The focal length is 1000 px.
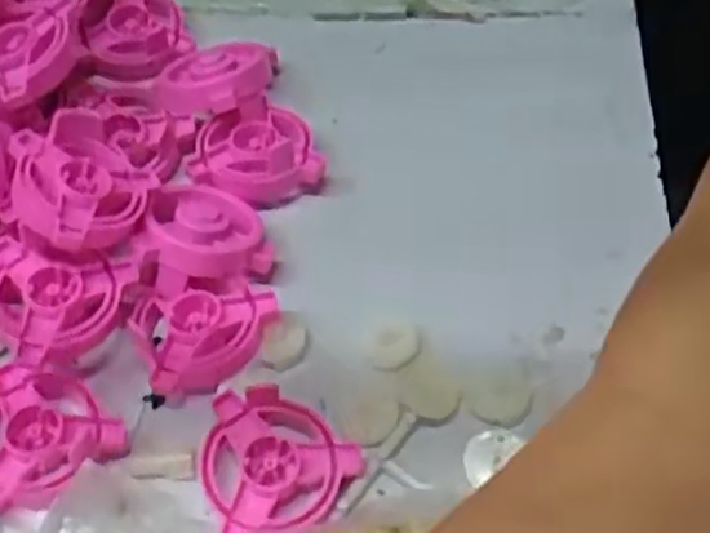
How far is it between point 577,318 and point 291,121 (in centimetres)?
14.2

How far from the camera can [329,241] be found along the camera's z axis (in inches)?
16.24

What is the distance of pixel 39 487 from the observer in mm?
333

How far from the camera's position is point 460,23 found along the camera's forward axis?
48.1 centimetres

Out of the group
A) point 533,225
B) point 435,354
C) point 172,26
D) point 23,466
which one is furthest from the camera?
point 172,26

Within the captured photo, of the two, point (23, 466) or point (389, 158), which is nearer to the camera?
point (23, 466)

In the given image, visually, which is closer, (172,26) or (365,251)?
(365,251)

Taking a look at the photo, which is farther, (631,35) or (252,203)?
(631,35)

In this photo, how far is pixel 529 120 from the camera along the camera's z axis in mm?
442

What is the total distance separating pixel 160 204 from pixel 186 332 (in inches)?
2.39

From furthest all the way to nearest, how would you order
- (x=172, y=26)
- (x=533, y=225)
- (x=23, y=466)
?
(x=172, y=26) → (x=533, y=225) → (x=23, y=466)

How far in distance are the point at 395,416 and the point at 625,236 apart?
0.409ft

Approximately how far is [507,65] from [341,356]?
16.9 cm

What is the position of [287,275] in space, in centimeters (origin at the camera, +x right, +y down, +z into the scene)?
(-2.7, 0.4, 39.9)

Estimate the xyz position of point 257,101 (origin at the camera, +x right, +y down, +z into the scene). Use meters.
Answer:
(-0.041, -0.069, 0.414)

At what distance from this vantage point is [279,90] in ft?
1.475

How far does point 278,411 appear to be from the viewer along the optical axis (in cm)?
35.0

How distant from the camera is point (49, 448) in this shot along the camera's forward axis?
13.41 inches

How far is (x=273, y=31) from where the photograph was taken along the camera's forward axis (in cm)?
46.7

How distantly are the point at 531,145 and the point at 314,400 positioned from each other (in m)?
0.152

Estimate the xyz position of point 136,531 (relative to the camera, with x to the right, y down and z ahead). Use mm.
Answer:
(-75, 90, 336)

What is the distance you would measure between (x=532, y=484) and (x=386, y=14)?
31.4 centimetres

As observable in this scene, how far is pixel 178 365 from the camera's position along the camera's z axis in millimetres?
361
